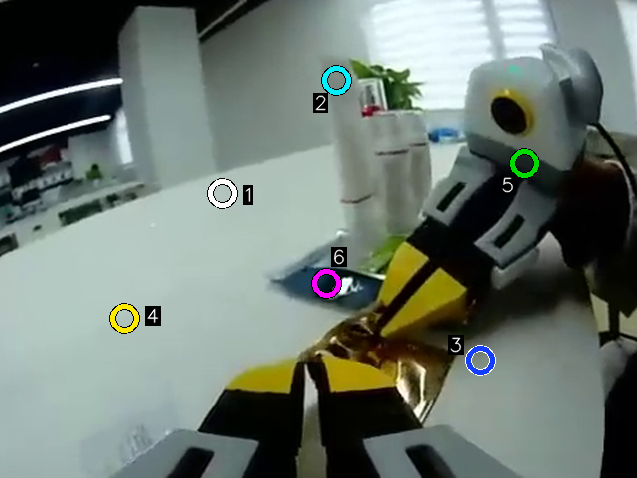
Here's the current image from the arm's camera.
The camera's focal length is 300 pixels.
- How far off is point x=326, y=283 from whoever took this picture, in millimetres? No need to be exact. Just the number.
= 217
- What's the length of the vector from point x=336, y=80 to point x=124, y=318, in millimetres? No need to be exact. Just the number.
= 297
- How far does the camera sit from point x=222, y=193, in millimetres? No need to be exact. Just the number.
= 695
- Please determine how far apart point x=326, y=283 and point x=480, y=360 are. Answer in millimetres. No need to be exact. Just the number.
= 122
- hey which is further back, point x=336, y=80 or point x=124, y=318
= point x=336, y=80
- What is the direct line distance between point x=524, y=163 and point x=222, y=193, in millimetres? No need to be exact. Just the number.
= 667
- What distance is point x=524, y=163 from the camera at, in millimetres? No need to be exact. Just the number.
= 135
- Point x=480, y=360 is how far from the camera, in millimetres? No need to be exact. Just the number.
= 127
